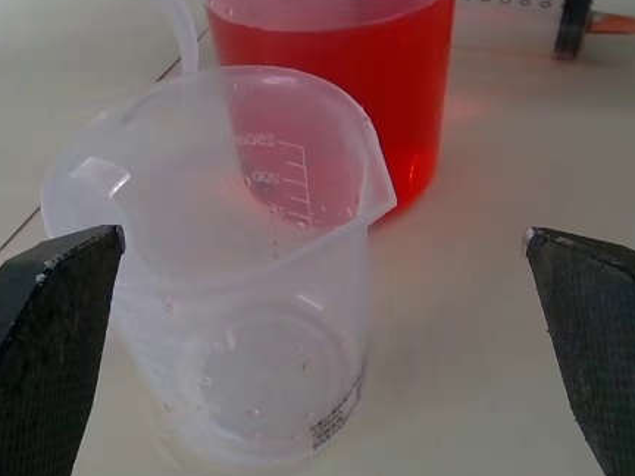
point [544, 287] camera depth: 9.7 cm.
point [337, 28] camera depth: 17.1 cm.
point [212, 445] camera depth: 16.3 cm.
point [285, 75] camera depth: 15.2 cm.
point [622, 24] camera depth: 29.0 cm.
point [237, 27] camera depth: 18.0 cm.
